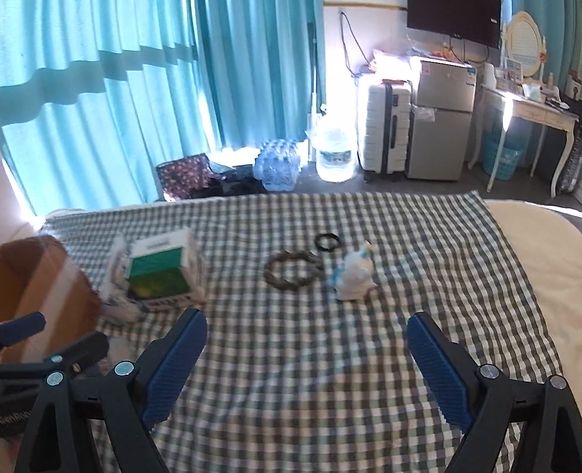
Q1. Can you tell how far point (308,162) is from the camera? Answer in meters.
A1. The camera is 1.924 meters from point (308,162).

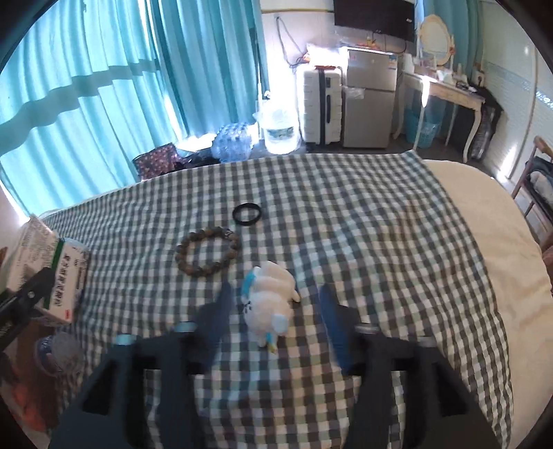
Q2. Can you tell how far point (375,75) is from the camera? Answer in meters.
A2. The camera is 1.014 meters from point (375,75).

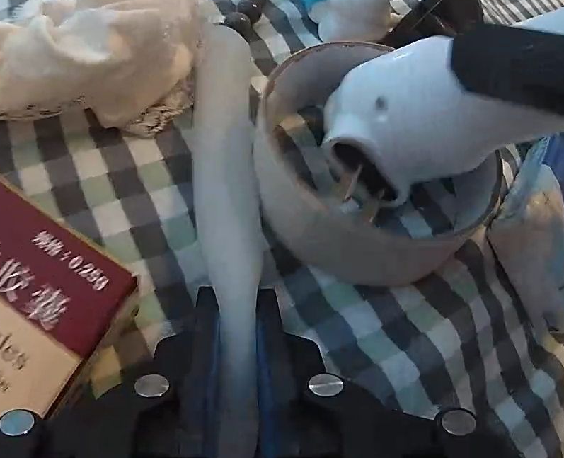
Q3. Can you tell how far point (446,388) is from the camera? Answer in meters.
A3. The camera is 0.114 meters from point (446,388).

